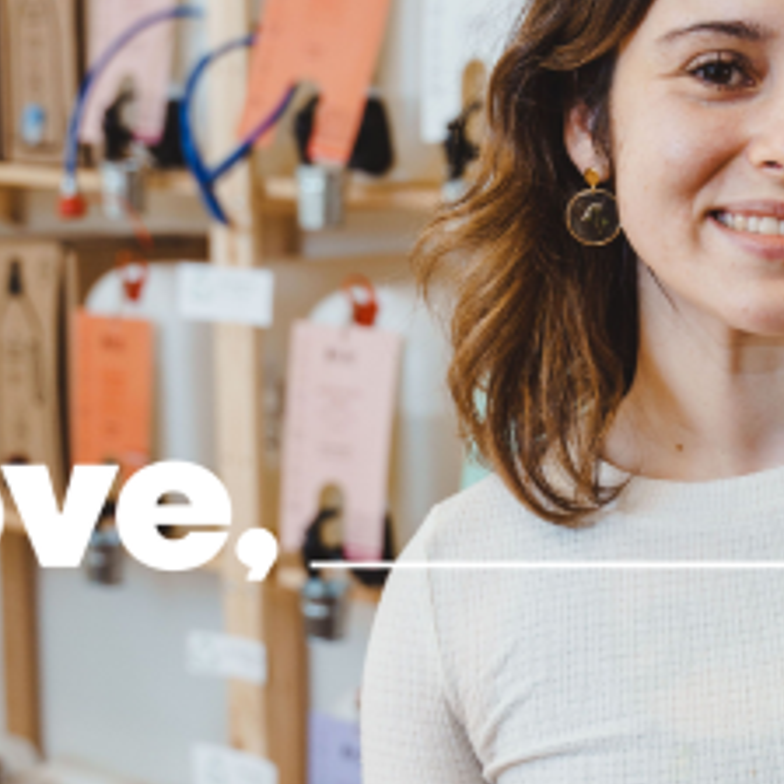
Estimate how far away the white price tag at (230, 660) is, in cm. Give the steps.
Edge pixels: (184, 650), (266, 662)
Real size ≈ 8.4 cm
Size in the image = √((266 − 184)² + (662 − 650)²) = 83 px
Focal length ≈ 2450 px
Distance from the camera = focal length × real size ÷ size in the image = 2450 × 8.4 ÷ 83 = 248.0 cm
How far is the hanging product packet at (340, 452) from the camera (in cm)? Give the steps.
Edge pixels: (373, 327), (352, 558)
Real size ≈ 22.6 cm
Size in the image = √((373 − 352)² + (558 − 327)²) = 232 px
Distance from the camera = focal length × real size ÷ size in the image = 2450 × 22.6 ÷ 232 = 238.7 cm
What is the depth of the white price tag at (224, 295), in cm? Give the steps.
Edge pixels: (176, 290), (273, 298)
Real size ≈ 9.6 cm
Size in the image = √((273 − 176)² + (298 − 290)²) = 97 px
Distance from the camera = focal length × real size ÷ size in the image = 2450 × 9.6 ÷ 97 = 242.5 cm
